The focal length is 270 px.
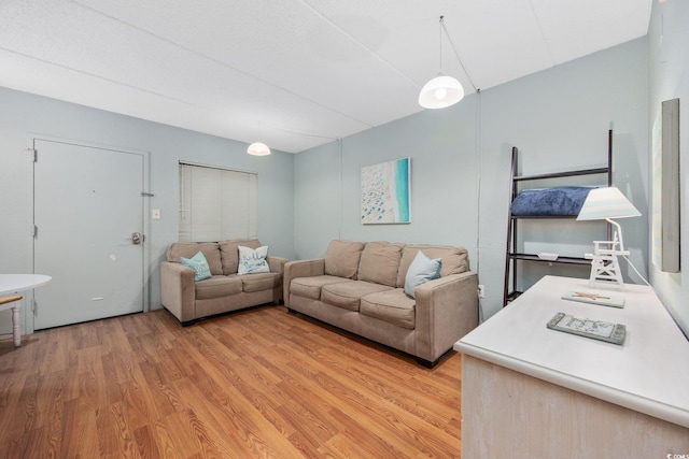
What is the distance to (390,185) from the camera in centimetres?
348

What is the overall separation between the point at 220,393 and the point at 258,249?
2.35 meters

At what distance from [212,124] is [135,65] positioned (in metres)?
1.32

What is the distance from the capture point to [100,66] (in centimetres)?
230

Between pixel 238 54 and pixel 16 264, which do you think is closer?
pixel 238 54

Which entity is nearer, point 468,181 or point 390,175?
point 468,181

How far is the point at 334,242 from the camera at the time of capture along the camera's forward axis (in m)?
3.87

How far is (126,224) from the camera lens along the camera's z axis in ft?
11.0

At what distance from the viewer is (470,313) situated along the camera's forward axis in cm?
256

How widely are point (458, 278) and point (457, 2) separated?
77.5 inches

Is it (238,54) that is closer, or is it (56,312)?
(238,54)

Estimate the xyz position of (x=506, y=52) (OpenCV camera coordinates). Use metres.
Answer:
(1.25, -1.37, 2.11)

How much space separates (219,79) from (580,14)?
276 cm

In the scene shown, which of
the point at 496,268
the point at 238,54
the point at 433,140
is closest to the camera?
the point at 238,54

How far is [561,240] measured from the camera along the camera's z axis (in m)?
2.24

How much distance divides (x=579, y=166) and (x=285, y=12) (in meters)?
2.43

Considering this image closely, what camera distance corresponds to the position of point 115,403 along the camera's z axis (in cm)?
172

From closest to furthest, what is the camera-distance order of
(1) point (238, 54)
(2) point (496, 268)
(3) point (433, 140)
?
1. (1) point (238, 54)
2. (2) point (496, 268)
3. (3) point (433, 140)

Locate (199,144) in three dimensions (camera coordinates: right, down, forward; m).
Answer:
(-2.06, -1.21, 3.91)

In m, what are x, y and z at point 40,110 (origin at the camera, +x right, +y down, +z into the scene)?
(-3.16, -1.24, 2.86)

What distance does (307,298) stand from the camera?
3.13 m

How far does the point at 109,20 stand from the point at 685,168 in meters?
3.10

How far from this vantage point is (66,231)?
9.84ft
